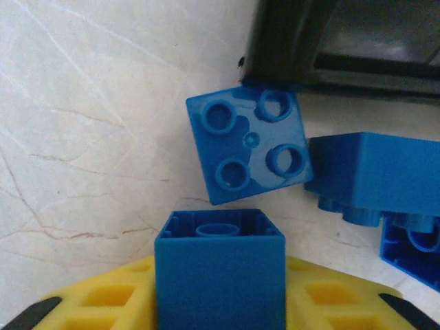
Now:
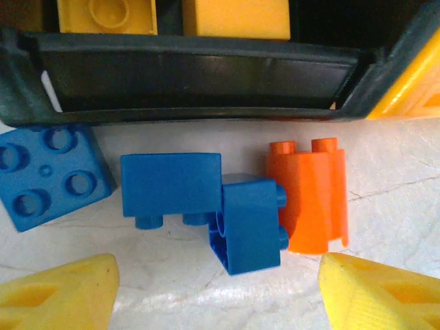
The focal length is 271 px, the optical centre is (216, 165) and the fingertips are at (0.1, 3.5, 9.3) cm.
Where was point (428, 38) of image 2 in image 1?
out of view
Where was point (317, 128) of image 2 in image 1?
out of view
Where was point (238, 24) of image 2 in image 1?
out of view
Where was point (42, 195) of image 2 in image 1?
[243, 167]
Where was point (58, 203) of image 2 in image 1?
[256, 179]
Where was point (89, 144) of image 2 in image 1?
[299, 115]
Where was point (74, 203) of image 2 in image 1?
[272, 182]
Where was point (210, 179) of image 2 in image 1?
out of view
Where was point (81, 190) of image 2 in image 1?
[283, 168]
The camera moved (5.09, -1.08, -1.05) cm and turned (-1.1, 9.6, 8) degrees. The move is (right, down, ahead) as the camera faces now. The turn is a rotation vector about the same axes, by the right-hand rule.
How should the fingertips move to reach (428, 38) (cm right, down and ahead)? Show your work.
Match in image 1: out of view, so can't triangulate
Estimated depth ≈ 7.5 cm
Right of the camera ≈ 6.0 cm
Down from the camera ≈ -3.6 cm
Offset = (right, down, depth) - fingertips = (6.0, -3.6, 7.5) - (0.1, 3.5, 9.3) = (5.9, -7.1, -1.8) cm
Between the fingers? no
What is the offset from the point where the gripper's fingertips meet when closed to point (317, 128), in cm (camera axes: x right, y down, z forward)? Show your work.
Match in image 1: out of view, so can't triangulate
Estimated depth ≈ 13.1 cm
Right of the camera = (x - centre x) · depth / focal length = (317 - 216) · 13.1 / 271 = 4.9 cm
Down from the camera = (y - centre y) · depth / focal length = (128 - 165) · 13.1 / 271 = -1.8 cm
Offset = (right, down, depth) - fingertips = (4.9, -1.8, 13.1) - (0.1, 3.5, 9.3) = (4.8, -5.3, 3.8) cm
Between the fingers? no
